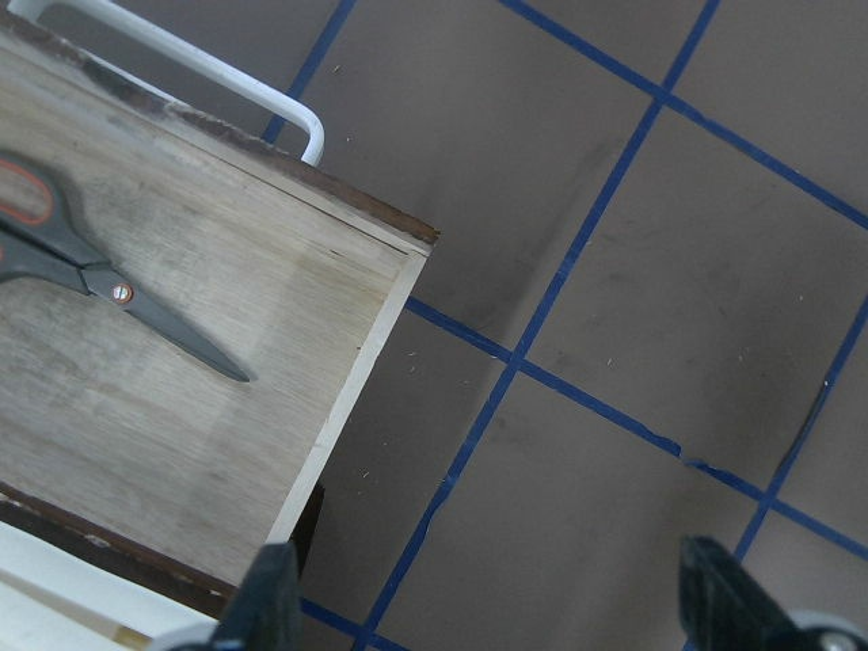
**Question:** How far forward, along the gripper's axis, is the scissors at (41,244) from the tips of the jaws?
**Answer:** 6.9 inches

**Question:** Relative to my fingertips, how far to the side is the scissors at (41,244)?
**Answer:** left: 8.7 inches

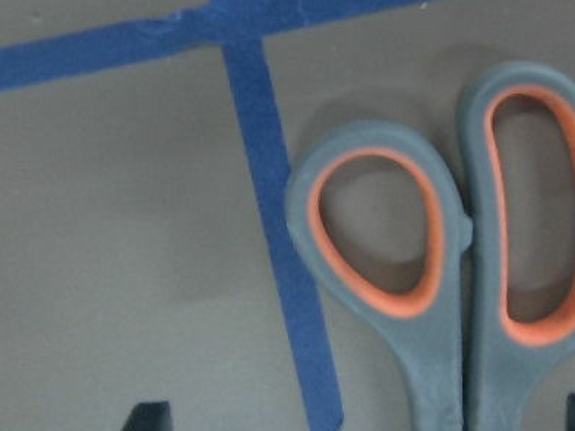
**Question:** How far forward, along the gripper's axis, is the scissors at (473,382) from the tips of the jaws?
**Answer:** 0.4 inches

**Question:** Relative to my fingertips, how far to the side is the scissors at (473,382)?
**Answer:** right: 1.1 inches

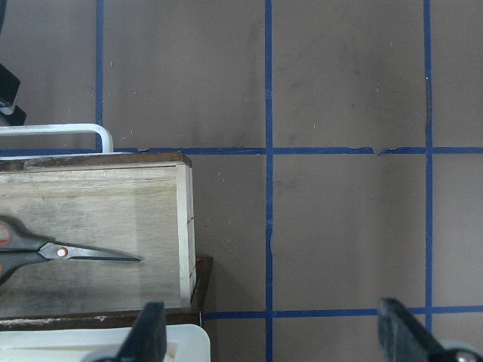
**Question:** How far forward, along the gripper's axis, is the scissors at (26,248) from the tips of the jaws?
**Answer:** 7.8 inches

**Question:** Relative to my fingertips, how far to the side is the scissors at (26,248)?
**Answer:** left: 9.4 inches

